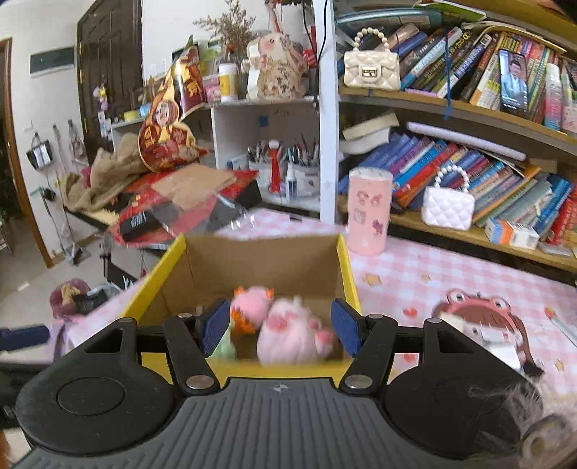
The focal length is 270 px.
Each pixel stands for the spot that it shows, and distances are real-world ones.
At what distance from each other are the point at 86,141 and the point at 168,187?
197.0 cm

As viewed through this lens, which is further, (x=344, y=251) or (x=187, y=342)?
(x=344, y=251)

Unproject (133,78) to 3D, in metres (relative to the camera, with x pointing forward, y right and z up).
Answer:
(1.260, -0.891, 0.991)

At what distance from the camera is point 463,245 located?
53.2 centimetres

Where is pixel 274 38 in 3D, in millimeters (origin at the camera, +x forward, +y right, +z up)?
(506, -10, 474)

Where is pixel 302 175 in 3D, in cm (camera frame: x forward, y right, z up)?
(80.6, 7.2, 19.5)

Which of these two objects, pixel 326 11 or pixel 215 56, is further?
pixel 215 56

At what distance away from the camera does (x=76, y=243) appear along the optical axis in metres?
1.982

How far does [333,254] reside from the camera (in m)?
0.380

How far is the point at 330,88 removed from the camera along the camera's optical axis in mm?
520

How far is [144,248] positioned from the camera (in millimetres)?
606

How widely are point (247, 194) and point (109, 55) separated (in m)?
1.707

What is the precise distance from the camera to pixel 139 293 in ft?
0.884

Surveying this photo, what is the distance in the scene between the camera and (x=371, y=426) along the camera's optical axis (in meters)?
0.041

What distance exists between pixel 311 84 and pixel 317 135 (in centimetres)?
27.5

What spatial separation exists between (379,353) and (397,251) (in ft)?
1.715

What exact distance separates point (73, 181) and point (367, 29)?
50.00 inches

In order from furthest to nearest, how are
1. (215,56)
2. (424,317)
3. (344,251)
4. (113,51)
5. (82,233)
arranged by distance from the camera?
(82,233) > (113,51) > (215,56) > (424,317) > (344,251)

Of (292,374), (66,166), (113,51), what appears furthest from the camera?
(66,166)

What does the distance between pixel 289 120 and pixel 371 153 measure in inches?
16.27

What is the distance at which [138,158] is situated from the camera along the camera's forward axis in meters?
0.907

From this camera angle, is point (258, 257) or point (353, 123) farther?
point (353, 123)

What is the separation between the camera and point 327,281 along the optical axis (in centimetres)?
40.3
